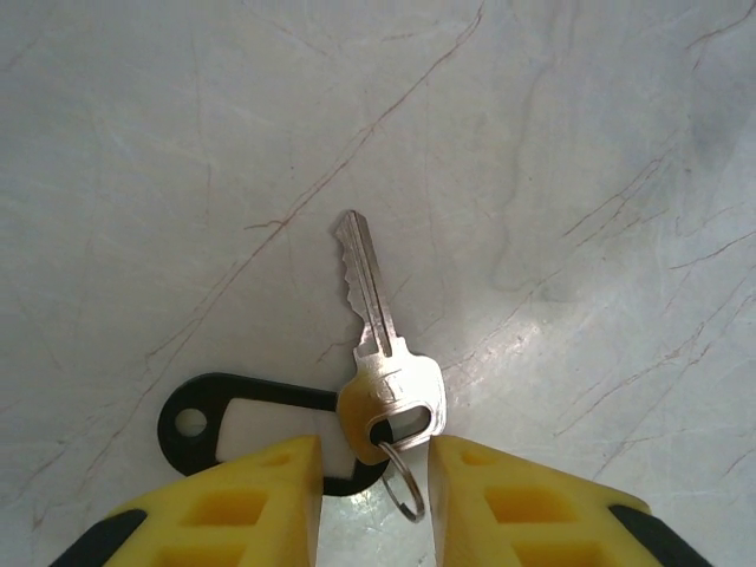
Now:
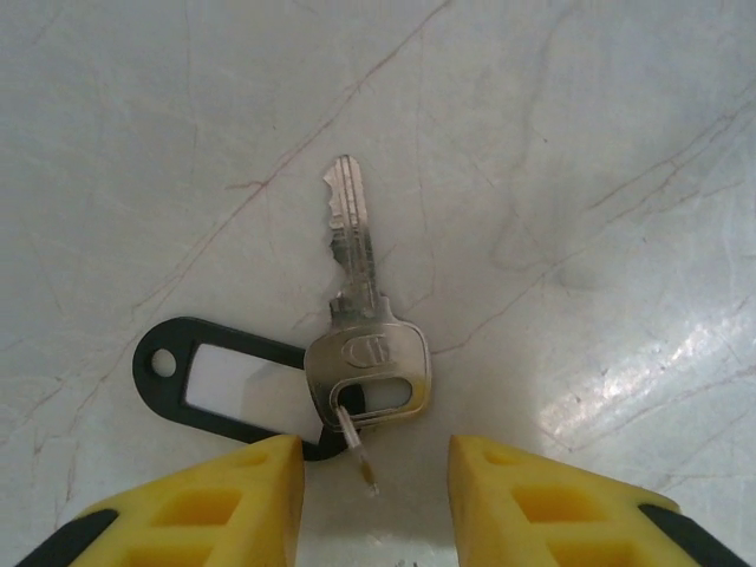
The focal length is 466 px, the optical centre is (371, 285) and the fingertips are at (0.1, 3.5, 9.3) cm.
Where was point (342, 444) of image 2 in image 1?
[373, 477]
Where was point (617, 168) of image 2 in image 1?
[583, 201]
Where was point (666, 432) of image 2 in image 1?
[621, 409]
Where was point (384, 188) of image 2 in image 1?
[399, 224]
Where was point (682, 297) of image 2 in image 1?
[630, 303]
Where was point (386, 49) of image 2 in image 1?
[397, 94]
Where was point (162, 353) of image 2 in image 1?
[189, 412]
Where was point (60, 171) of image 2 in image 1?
[49, 216]
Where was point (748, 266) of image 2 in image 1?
[672, 275]
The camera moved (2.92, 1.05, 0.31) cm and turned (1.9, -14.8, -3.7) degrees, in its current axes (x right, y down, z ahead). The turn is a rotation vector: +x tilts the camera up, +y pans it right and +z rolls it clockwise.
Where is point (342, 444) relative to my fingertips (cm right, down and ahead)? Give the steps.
Match in image 1: (373, 477)
Lens distortion: small
Without the rotation = (373, 477) rotated by (-1.9, 14.8, 3.7) degrees = (483, 506)
Disparity in x = 483 − 342 = 141 px
Pixels from centre = 483 − 371 = 112 px
Depth = (focal length × move right − pixels from centre × move ahead) / disparity = (466 × 2.92 − 112 × 0.31) / 141 = (1360.72 − 34.72) / 141 = 1326 / 141 = 9.4 cm
Right of the camera = (x − centre x) × depth / focal length = (342 − 371) × 9.4 / 466 = -0.6 cm
Down from the camera = (y − centre y) × depth / focal length = (444 − 285) × 9.4 / 466 = 3.2 cm
From the fingertips = (right, down, depth) − fingertips = (-0.6, 3.2, 9.4) − (0.1, 3.5, 9.3) = (-0.7, -0.3, 0.1) cm
Between the fingers? yes
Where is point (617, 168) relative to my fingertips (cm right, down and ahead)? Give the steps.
Match in image 1: (583, 201)
Lens distortion: small
Without the rotation = (583, 201) rotated by (-1.9, 14.8, 3.7) degrees = (756, 224)
Disparity in x = 756 − 617 = 139 px
Pixels from centre = 756 − 371 = 385 px
Depth = (focal length × move right − pixels from centre × move ahead) / disparity = (466 × 2.92 − 385 × 0.31) / 139 = (1360.72 − 119.35) / 139 = 1241.37 / 139 = 8.9 cm
Right of the camera = (x − centre x) × depth / focal length = (617 − 371) × 8.9 / 466 = 4.7 cm
Down from the camera = (y − centre y) × depth / focal length = (168 − 285) × 8.9 / 466 = -2.2 cm
From the fingertips = (right, down, depth) − fingertips = (4.7, -2.2, 8.9) − (0.1, 3.5, 9.3) = (4.6, -5.7, -0.4) cm
Between the fingers? no
